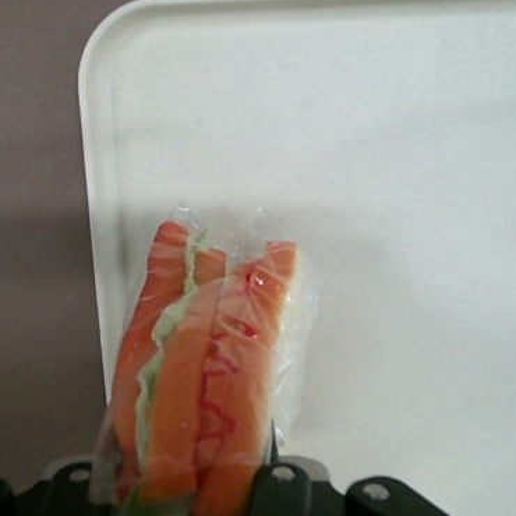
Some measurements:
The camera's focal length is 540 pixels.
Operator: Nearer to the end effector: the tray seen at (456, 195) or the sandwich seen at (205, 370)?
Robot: The sandwich
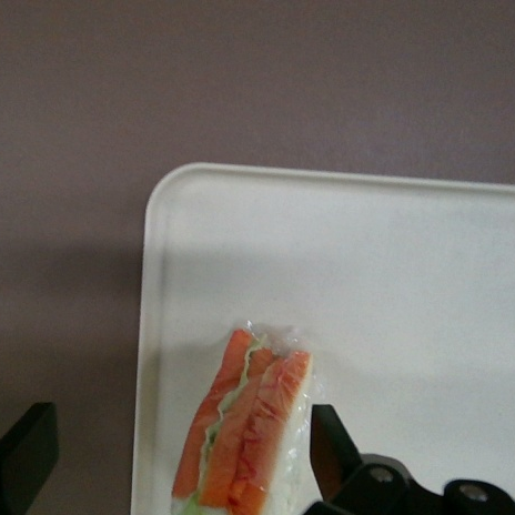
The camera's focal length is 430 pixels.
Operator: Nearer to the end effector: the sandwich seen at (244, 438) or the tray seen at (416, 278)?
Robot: The sandwich
